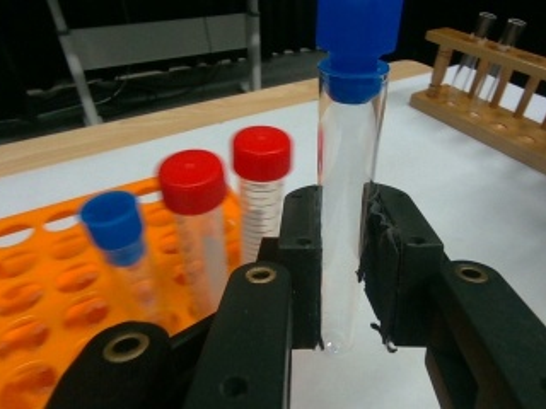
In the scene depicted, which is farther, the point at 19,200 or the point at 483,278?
the point at 19,200

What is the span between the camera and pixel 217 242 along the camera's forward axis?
129 mm

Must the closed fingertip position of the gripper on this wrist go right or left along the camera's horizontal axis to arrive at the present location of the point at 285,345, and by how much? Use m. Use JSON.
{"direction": "left", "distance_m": 0.019}

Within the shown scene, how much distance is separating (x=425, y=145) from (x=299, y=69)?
6.649ft

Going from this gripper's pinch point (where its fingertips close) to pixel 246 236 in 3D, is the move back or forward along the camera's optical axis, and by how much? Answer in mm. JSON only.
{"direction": "forward", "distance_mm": 33}

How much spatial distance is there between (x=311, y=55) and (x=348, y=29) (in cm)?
255.5

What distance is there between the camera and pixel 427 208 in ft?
0.94

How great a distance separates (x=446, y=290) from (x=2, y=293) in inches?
7.17

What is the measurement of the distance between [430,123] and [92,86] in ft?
6.29

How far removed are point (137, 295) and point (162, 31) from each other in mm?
1662

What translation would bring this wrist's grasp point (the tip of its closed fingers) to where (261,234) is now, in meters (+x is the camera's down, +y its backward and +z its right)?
(0.004, -0.031, -0.025)

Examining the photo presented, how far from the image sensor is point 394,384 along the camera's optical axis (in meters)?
0.18

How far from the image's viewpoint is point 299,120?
397mm

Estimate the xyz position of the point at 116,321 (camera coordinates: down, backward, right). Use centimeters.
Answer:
(4.8, -15.8, -6.3)

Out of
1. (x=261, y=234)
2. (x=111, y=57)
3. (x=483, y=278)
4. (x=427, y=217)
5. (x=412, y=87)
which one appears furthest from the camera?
(x=111, y=57)

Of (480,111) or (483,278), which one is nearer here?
(483,278)

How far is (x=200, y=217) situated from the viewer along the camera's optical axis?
0.382ft

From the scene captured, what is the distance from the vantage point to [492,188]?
306 mm

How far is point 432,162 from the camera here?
335 millimetres

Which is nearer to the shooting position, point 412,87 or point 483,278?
point 483,278

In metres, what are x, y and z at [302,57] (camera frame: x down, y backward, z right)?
(-0.957, -2.390, 0.198)

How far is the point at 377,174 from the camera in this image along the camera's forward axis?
321 millimetres

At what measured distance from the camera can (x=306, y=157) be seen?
1.118 ft

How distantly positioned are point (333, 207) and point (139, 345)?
4.4 centimetres

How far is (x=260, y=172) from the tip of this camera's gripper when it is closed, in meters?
0.03

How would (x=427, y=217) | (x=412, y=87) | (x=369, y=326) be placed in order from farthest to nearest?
(x=412, y=87), (x=427, y=217), (x=369, y=326)

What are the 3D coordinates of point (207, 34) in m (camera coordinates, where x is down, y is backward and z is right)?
(-0.736, -1.634, -0.280)
